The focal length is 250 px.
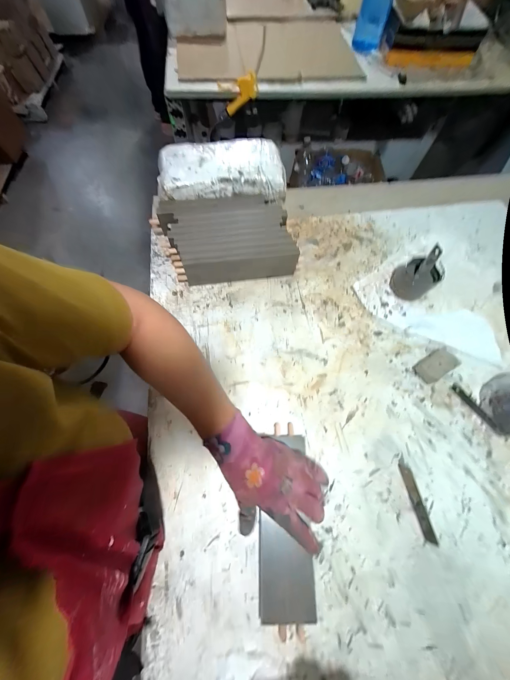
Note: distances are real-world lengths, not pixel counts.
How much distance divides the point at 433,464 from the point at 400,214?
511 mm

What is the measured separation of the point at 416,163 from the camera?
1.320m

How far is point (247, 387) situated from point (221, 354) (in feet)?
0.243

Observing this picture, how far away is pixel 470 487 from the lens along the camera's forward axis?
363 millimetres

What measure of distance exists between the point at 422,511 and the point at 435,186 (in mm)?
699

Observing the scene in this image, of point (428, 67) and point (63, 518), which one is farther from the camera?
point (428, 67)

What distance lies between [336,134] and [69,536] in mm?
1717

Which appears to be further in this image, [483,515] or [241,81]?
[241,81]

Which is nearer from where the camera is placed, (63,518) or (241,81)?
(63,518)

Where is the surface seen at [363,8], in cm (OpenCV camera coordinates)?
(35.1, -107.7, 80.3)

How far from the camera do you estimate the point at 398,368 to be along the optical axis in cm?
42.8

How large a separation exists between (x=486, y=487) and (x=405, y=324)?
0.270 metres

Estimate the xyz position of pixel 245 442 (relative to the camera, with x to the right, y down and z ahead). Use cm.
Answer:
(-1.1, 12.2, 29.3)

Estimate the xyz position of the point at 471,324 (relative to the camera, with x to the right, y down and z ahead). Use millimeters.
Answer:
(395, -28, 452)

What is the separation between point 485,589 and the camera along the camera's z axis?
0.318 meters

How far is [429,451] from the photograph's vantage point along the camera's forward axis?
379 mm

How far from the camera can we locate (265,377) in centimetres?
41.3

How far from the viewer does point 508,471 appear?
0.373 meters

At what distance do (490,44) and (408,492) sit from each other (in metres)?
1.451

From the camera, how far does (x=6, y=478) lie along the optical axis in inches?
5.37

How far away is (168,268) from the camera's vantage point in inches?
19.53

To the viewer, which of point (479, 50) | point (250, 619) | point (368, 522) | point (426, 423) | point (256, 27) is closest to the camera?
point (250, 619)

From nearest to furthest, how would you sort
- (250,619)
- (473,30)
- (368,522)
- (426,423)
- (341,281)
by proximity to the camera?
1. (250,619)
2. (368,522)
3. (426,423)
4. (341,281)
5. (473,30)
